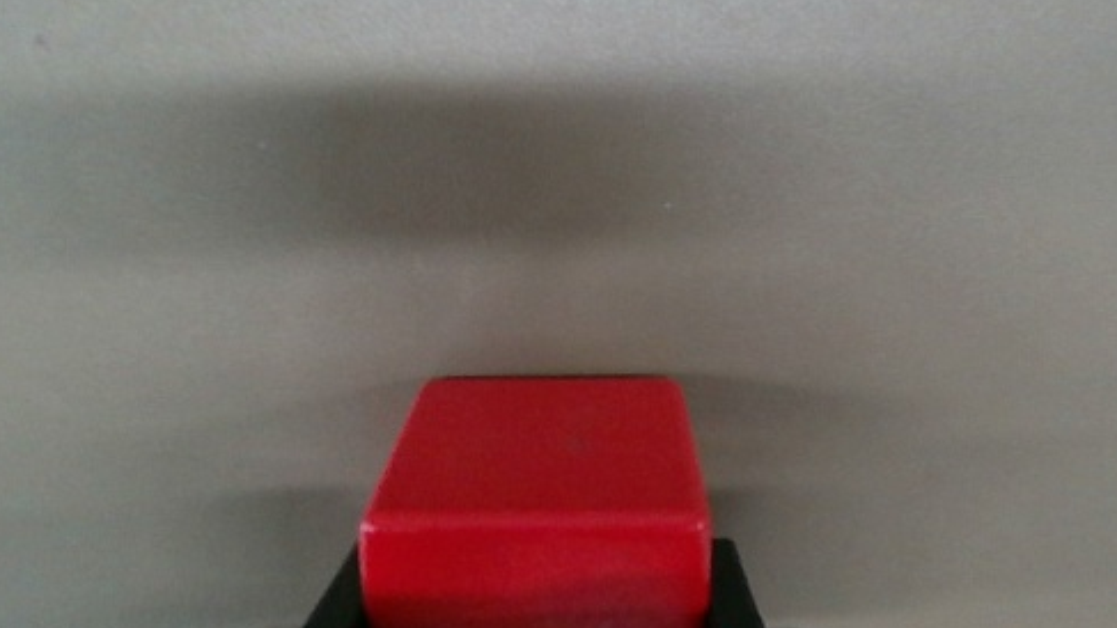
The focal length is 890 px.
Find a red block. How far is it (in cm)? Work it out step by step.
Location: (535, 535)
Edges: (363, 583), (707, 583)
Apparent span = 707 - 363 = 344 px
Real span ~ 4.9 cm
Distance from the camera = focal length * real span / apparent span = 890 * 4.9 / 344 = 12.7 cm
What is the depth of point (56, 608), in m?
0.176
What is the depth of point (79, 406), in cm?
16.4
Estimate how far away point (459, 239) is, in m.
0.159
